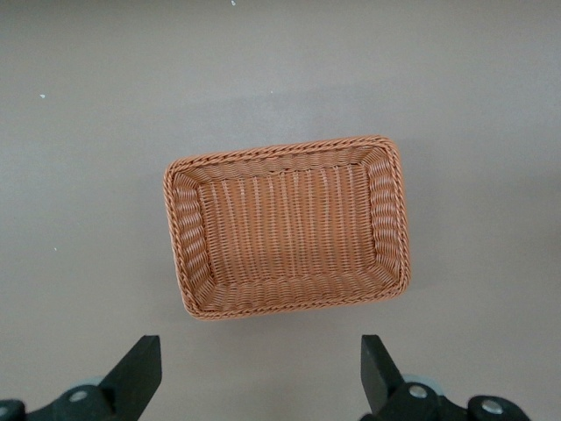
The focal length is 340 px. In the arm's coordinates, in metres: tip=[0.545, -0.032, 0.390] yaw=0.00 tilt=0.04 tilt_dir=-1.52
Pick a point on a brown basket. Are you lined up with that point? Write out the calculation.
Brown basket: at (285, 227)
Going straight down, the gripper lands at: (276, 221)
Offset right in the picture ≈ 0.014 m
Offset up in the picture ≈ -0.010 m
Picture right, in the arm's axes = (cos(yaw), sin(yaw)) = (cos(0.00), sin(0.00)) = (1.000, 0.000)
Picture up, in the arm's axes = (-sin(yaw), cos(yaw)) = (0.000, 1.000)
Move = offset right * picture right + offset up * picture up = 0.014 * (1.000, 0.000) + (-0.010) * (0.000, 1.000) = (0.014, -0.010) m
Target = tip + move = (0.545, -0.032) + (0.014, -0.010) = (0.559, -0.042) m
Length of the move = sqrt(0.014^2 + (-0.010)^2) = 0.017 m
Lined up (within 0.02 m)? 0.017 < 0.02, so yes
